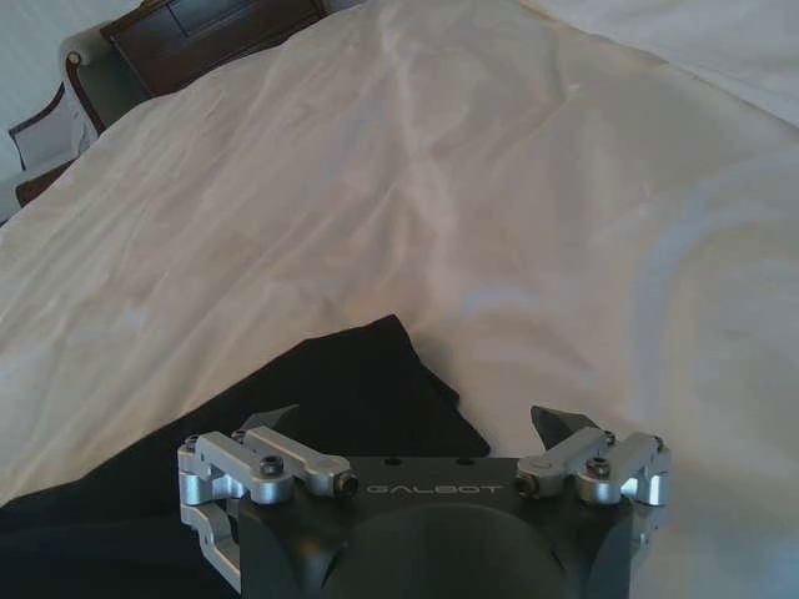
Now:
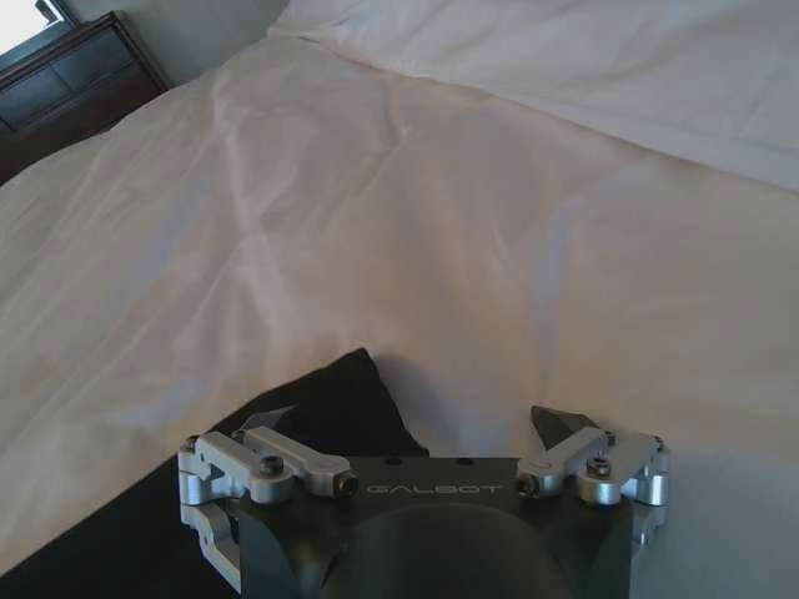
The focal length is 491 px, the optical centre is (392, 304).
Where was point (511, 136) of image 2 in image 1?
[677, 106]
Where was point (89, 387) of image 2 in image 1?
[283, 260]
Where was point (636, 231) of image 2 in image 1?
[777, 207]
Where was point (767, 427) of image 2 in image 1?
out of view
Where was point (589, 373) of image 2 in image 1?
[703, 310]
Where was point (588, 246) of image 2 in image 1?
[728, 213]
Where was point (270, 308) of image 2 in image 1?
[435, 223]
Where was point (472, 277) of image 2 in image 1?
[617, 224]
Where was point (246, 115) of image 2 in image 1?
[417, 50]
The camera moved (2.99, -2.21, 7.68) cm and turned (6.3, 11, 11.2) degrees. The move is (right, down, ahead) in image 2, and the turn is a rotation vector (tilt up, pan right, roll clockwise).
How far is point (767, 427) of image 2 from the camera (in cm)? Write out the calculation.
In image 1: out of view, so can't triangulate
Estimated depth: about 15.4 cm
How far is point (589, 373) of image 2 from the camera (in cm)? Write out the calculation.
In image 1: (703, 310)
Lens distortion: small
Corrected for the turn = (703, 310) rotated by (-6.3, -11, -11.2) degrees = (585, 314)
Parallax in y = 314 - 373 = -59 px
Pixels from centre = 314 - 304 = 10 px
Depth = (focal length * move down - pixels from centre * move ahead) / parallax = (491 * (-2.21) - 10 * 7.68) / (-59) = (-1085.11 - 76.8) / (-59) = -1161.91 / (-59) = 19.7 cm
